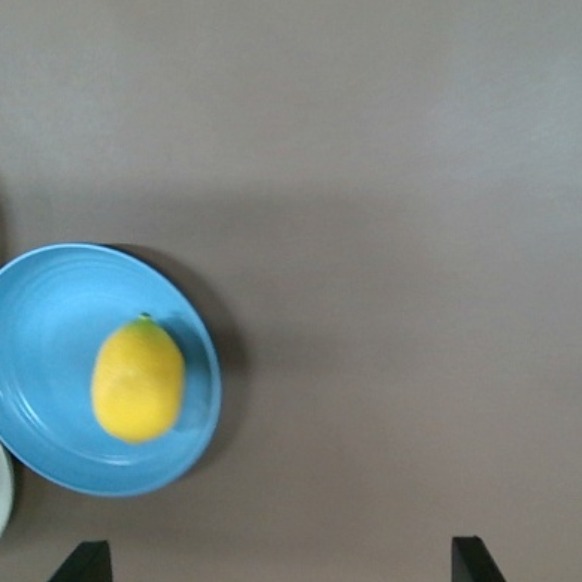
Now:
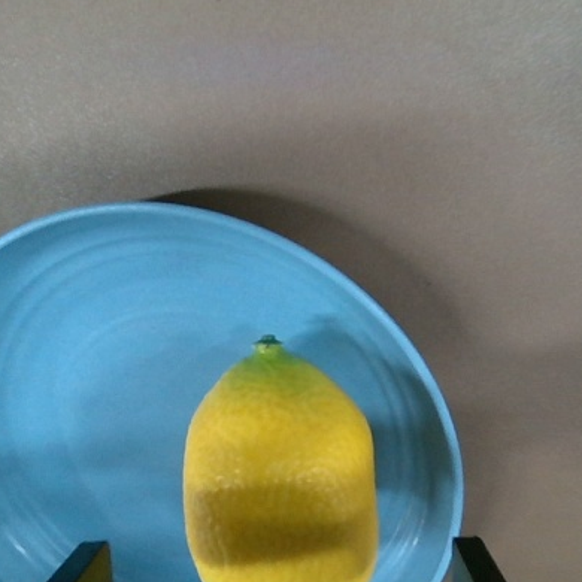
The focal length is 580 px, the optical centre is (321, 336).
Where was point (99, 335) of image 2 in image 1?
[70, 300]
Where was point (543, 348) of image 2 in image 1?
[269, 343]
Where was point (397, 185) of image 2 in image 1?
[214, 260]
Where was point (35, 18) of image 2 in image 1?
[73, 160]
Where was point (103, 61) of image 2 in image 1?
[99, 183]
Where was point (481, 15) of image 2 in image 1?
[252, 201]
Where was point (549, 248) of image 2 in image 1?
[274, 299]
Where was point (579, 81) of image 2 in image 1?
[288, 234]
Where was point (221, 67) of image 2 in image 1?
[148, 197]
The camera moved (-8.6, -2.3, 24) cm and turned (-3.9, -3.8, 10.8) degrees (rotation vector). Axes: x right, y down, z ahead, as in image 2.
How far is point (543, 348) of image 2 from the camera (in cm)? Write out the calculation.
In image 1: (269, 343)
Lens distortion: small
Corrected for the turn = (269, 343) rotated by (3.9, 3.8, -10.8) degrees = (306, 310)
Parallax in x = 306 - 543 = -237 px
Pixels from centre = 306 - 321 = -15 px
Depth = (focal length * move right - pixels from centre * move ahead) / parallax = (580 * (-8.6) - (-15) * 24) / (-237) = (-4988 - (-360)) / (-237) = -4628 / (-237) = 19.5 cm
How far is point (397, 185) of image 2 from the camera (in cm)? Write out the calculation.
In image 1: (214, 260)
Lens distortion: small
Corrected for the turn = (214, 260) rotated by (3.9, 3.8, -10.8) degrees = (236, 239)
Parallax in x = 236 - 397 = -161 px
Pixels from centre = 236 - 321 = -85 px
Depth = (focal length * move right - pixels from centre * move ahead) / parallax = (580 * (-8.6) - (-85) * 24) / (-161) = (-4988 - (-2040)) / (-161) = -2948 / (-161) = 18.3 cm
